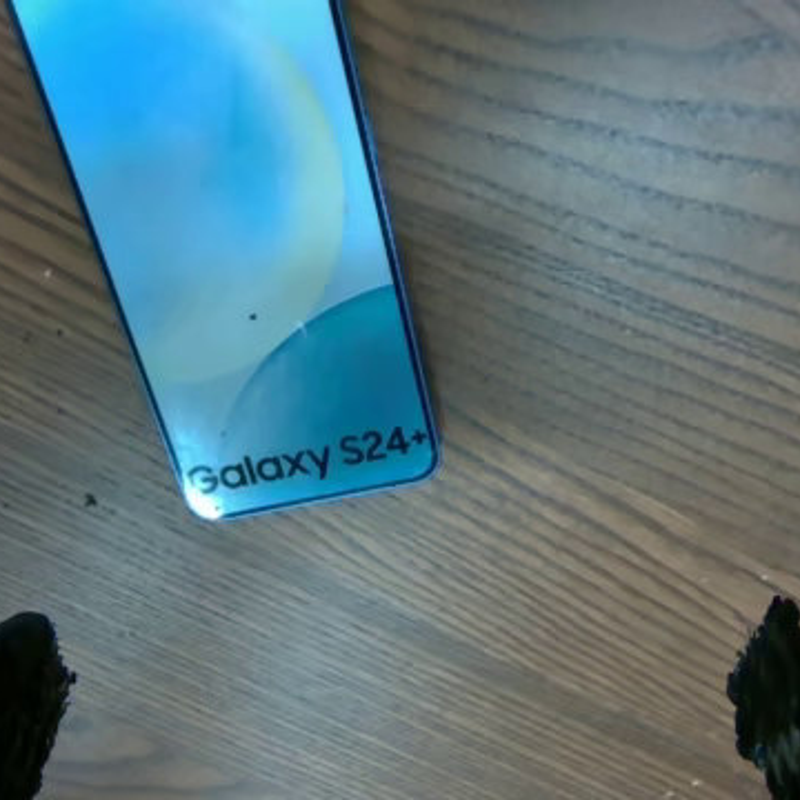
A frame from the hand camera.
wrist-cam gripper alignment to the phone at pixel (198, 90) = Left 2.0 inches; up 2.5 inches
fingertip approach offset of the phone = 4.5 inches
